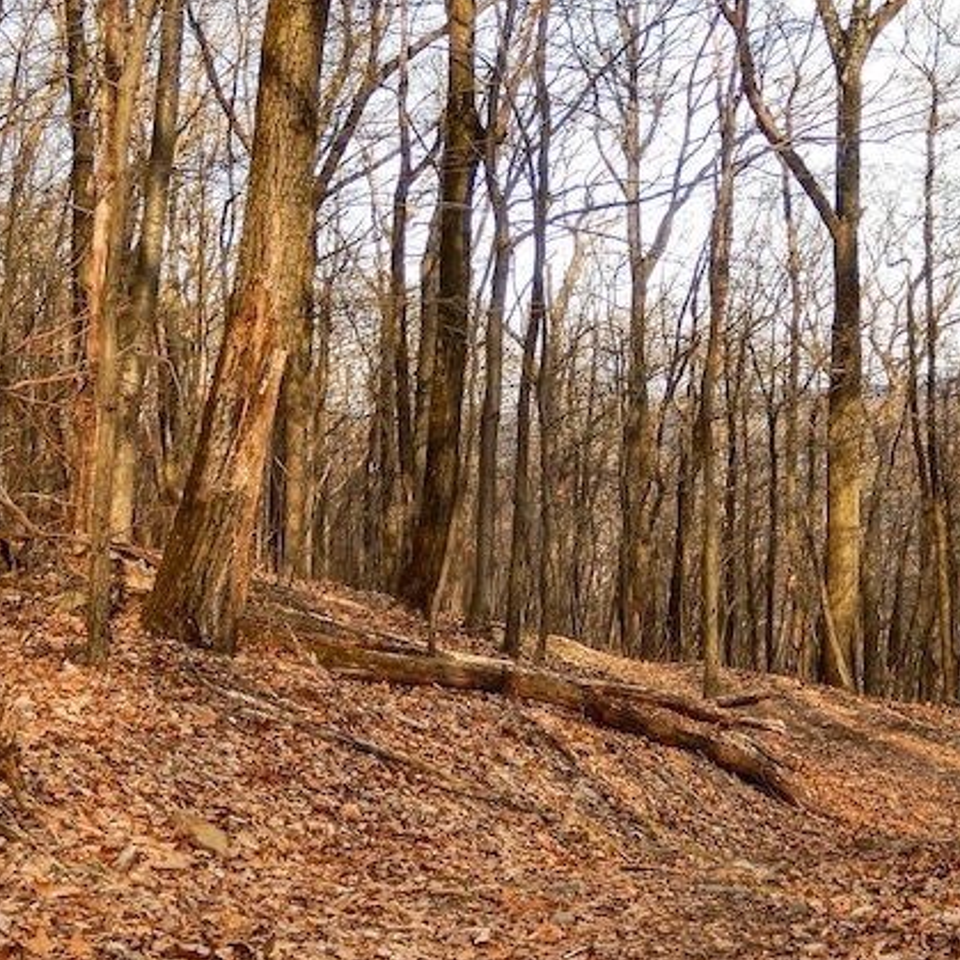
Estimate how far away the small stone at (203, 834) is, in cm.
702.0
